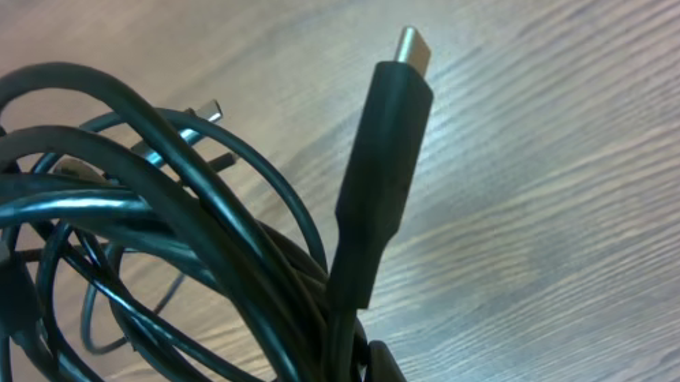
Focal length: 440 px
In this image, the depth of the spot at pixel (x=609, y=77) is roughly 34.1 centimetres.
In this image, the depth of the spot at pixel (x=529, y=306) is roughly 35.4 centimetres.
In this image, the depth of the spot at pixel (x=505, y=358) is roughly 35.8 centimetres.
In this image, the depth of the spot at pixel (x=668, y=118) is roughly 33.2 centimetres.
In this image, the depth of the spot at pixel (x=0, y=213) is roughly 9.7 centimetres.
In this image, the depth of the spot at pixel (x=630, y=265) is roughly 33.8 centimetres.
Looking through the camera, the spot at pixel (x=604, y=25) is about 34.2 centimetres away.
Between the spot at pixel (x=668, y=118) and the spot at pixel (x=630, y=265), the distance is 11.9 centimetres.
